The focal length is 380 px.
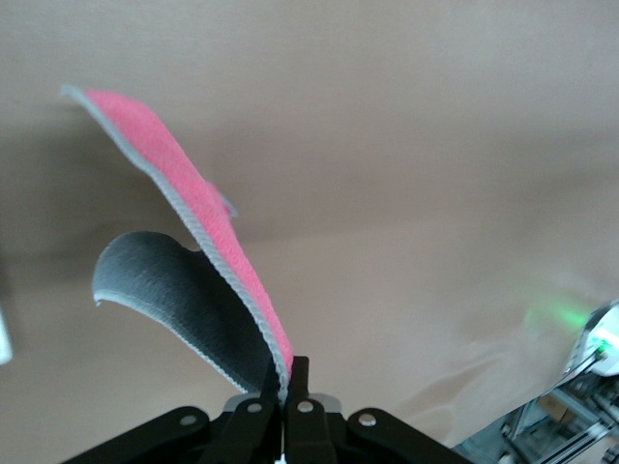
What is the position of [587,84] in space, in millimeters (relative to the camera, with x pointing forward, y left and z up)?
(624, -462, 255)

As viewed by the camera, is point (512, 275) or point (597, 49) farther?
point (512, 275)

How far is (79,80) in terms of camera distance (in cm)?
30.8

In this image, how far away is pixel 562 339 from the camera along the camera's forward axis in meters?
1.004

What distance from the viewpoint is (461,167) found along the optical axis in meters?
0.560

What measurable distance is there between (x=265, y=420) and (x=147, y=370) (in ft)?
1.288

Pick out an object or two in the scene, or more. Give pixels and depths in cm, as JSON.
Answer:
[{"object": "towel", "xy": [193, 232], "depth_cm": 15.6}]

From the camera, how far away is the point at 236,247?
162 millimetres

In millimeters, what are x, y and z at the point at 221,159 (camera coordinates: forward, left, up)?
(387, 95, 80)

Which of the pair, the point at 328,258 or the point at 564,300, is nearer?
the point at 328,258

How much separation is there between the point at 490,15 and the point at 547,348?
85.9 cm

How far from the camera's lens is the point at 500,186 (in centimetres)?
62.1

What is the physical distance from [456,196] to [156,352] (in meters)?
0.472

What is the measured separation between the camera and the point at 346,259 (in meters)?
0.522

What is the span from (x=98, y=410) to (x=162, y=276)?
0.322 meters

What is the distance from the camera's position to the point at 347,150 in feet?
1.493

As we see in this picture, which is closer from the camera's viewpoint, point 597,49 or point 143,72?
point 143,72

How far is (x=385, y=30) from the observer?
1.372ft
